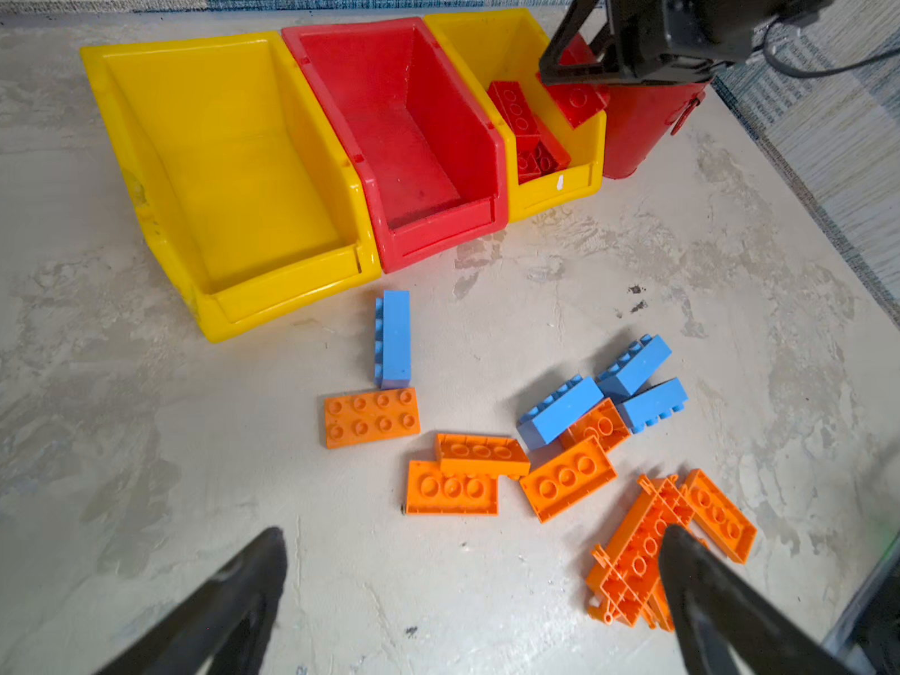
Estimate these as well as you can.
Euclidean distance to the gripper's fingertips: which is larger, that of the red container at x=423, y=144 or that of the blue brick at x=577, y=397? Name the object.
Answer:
the red container
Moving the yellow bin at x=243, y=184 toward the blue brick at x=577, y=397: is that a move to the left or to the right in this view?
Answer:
right
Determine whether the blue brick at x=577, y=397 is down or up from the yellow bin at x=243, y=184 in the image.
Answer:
down
